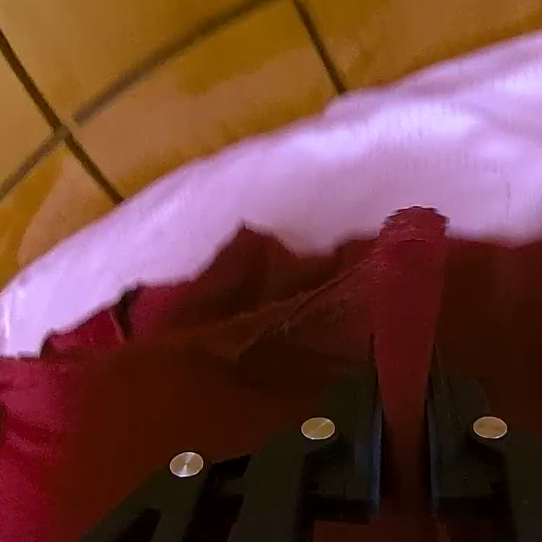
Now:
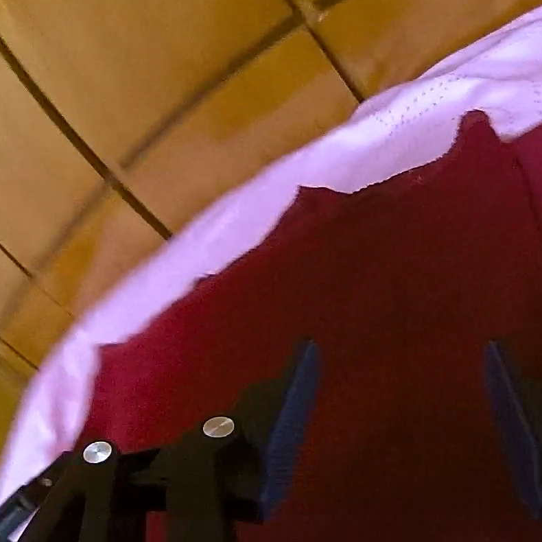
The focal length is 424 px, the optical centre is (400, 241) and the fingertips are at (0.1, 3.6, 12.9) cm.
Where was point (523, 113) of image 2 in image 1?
[524, 189]
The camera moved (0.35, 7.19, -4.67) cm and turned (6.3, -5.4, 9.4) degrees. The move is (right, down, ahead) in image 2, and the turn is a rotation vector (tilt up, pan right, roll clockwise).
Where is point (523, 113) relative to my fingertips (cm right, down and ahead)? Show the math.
In image 1: (524, 189)
Lens distortion: noticeable, but triangulation still works here
With the camera's turn undone = (524, 189) rotated by (-6.3, 5.4, -9.4) degrees = (560, 212)
Parallax in y = 212 - 113 = 99 px
Pixels from centre = 212 - 241 = -29 px
Depth = (focal length × move down - pixels from centre × move ahead) / parallax = (424 × 7.19 - (-29) × (-4.67)) / 99 = (3048.56 - 135.43) / 99 = 2913.13 / 99 = 29.4 cm
Right of the camera ≈ 9.1 cm
Down from the camera ≈ -9.5 cm
From the fingertips = (right, down, depth) - fingertips = (9.1, -9.5, 29.4) - (0.1, 3.6, 12.9) = (9.0, -13.1, 16.5) cm
If I closed now, would that point be between the fingertips? no
